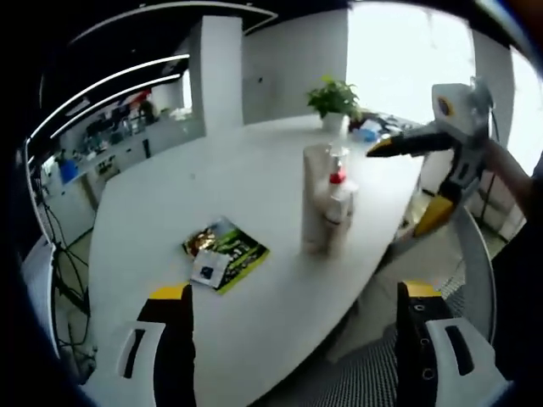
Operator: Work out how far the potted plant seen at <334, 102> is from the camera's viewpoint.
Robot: about 89.6 cm
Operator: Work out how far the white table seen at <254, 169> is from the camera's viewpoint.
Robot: about 57.4 cm
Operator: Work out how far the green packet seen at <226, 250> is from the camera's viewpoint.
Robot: about 30.3 cm
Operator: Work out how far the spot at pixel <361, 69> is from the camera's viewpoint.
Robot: about 164.8 cm
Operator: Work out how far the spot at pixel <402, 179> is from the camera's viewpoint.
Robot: about 54.0 cm
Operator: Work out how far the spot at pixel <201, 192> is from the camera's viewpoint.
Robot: about 46.1 cm
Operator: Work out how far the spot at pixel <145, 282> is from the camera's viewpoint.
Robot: about 22.9 cm
